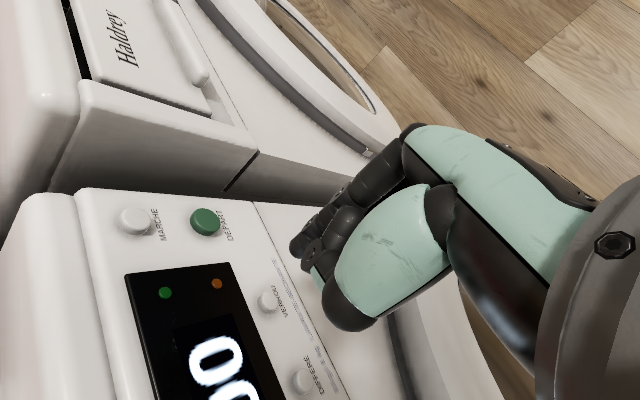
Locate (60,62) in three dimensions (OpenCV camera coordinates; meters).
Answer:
(-0.131, -0.070, 0.158)

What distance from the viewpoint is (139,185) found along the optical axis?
8.31 inches

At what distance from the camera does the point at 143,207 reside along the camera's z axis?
16.7 centimetres

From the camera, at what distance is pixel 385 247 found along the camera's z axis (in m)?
0.078

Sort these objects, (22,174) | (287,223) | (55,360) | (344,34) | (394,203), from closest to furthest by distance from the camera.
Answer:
(394,203) → (55,360) → (22,174) → (287,223) → (344,34)

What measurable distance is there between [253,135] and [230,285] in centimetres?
13.1

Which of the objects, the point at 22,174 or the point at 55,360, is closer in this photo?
the point at 55,360

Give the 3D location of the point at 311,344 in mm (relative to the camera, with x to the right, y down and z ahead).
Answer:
(-5, 87, 188)

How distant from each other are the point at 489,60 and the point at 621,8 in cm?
25.4

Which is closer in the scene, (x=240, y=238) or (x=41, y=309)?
(x=41, y=309)

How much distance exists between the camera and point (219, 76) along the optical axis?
285mm

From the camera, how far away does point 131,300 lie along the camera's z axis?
0.433 ft

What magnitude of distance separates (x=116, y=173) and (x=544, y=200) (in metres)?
0.216

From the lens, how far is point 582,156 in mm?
689

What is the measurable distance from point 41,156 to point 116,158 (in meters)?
0.033

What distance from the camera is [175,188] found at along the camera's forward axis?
0.232 m

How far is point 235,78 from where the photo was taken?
30.9 centimetres

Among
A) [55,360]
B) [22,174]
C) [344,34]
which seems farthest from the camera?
[344,34]

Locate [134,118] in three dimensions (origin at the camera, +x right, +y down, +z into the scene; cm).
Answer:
(-10.0, -4.4, 16.9)

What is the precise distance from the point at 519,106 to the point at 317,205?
661 millimetres

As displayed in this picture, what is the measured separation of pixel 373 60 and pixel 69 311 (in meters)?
1.044

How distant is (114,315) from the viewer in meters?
0.126

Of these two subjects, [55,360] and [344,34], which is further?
[344,34]
